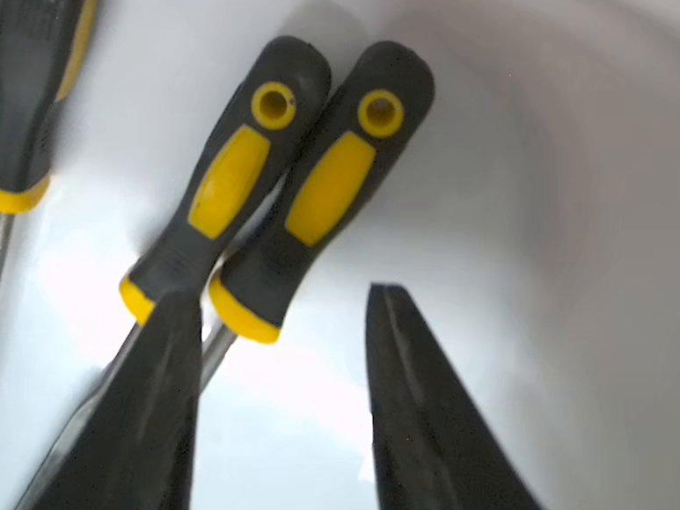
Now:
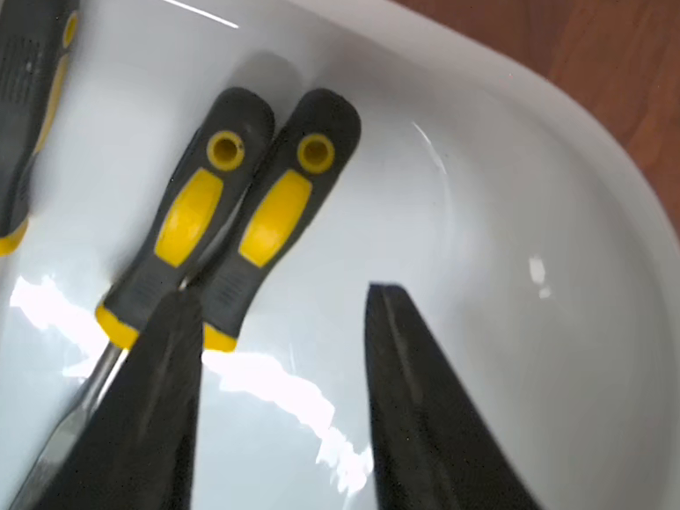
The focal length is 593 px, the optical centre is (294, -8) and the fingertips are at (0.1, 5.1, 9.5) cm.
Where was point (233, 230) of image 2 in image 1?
[279, 200]
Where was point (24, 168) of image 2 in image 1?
[45, 115]
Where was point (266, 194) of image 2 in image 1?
[320, 160]
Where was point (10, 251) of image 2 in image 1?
[27, 209]
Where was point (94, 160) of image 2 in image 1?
[127, 116]
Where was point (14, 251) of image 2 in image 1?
[32, 210]
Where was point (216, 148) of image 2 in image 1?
[263, 102]
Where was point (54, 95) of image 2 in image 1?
[82, 35]
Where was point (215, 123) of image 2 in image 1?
[263, 74]
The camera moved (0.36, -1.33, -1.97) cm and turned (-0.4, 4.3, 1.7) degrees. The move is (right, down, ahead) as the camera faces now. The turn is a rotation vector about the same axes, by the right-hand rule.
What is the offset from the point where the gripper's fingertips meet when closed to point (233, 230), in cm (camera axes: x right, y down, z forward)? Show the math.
In image 1: (279, 200)
Lens distortion: small, but non-square pixels can throw off triangulation
Depth by eye ≈ 13.3 cm
Right of the camera ≈ -1.4 cm
Down from the camera ≈ 5.0 cm
Offset = (right, down, depth) - fingertips = (-1.4, 5.0, 13.3) - (0.1, 5.1, 9.5) = (-1.5, -0.1, 3.8) cm
If I closed now, would that point be between the fingertips? no
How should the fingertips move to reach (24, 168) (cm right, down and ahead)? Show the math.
In image 1: (45, 115)
Lens distortion: small, but non-square pixels can throw off triangulation
Depth by eye ≈ 13.4 cm
Right of the camera ≈ -6.1 cm
Down from the camera ≈ 3.7 cm
Offset = (right, down, depth) - fingertips = (-6.1, 3.7, 13.4) - (0.1, 5.1, 9.5) = (-6.2, -1.4, 3.9) cm
If I closed now, would that point be between the fingertips? no
